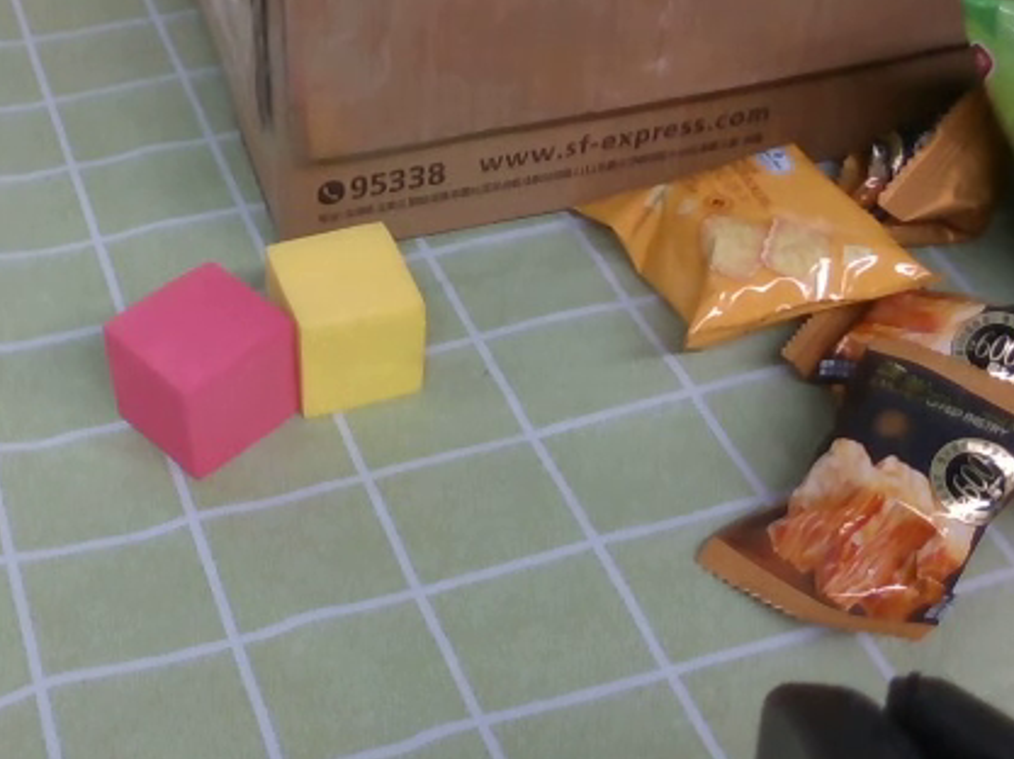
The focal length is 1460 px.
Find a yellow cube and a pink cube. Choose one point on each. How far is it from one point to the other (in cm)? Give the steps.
Yellow cube: at (344, 283), depth ≈ 40.8 cm
Pink cube: at (205, 356), depth ≈ 38.9 cm
Difference across the image ≈ 4.3 cm
Depth difference = 40.8 - 38.9 = 1.9 cm
Straight-line distance = √(difference across the image² + depth difference²) = √(4.3² + 1.9²) = 4.7 cm
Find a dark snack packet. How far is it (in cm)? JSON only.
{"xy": [939, 441], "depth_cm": 37.3}
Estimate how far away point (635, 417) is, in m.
0.421
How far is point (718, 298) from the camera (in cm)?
42.4
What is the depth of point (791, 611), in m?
0.370
